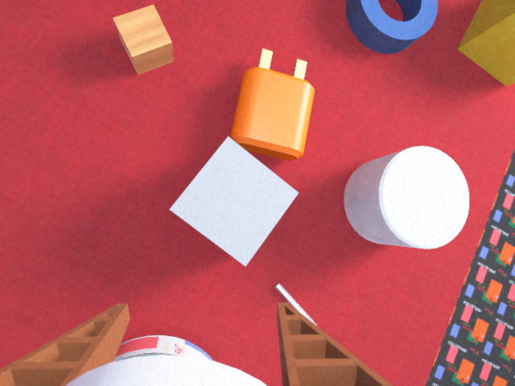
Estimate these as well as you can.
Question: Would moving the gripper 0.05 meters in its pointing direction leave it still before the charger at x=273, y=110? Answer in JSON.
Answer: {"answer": true}

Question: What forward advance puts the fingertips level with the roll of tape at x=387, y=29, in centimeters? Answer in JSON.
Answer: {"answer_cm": 13.6}

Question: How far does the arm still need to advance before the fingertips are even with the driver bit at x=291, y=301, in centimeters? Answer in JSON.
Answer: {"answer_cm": 7.0}

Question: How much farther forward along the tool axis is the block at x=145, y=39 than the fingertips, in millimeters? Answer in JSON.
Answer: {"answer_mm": 97}

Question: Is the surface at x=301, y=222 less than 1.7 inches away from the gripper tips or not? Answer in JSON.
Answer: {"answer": false}

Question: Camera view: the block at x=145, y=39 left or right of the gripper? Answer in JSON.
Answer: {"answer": "left"}

